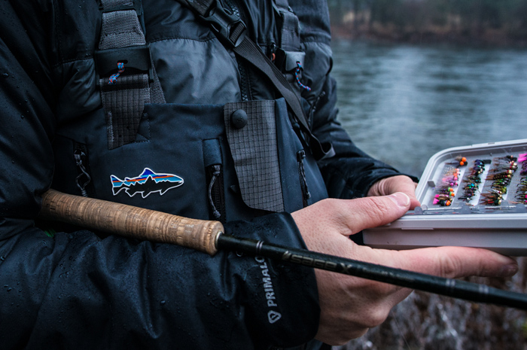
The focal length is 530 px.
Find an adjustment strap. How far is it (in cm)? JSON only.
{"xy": [285, 92], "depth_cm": 64.2}
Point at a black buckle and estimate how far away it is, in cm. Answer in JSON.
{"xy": [124, 56], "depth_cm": 53.7}
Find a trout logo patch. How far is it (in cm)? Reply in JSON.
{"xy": [145, 184], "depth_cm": 55.5}
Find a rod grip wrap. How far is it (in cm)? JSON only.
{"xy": [130, 221], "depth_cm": 53.1}
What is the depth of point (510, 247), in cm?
48.9
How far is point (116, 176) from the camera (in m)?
0.55
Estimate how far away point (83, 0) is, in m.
0.53
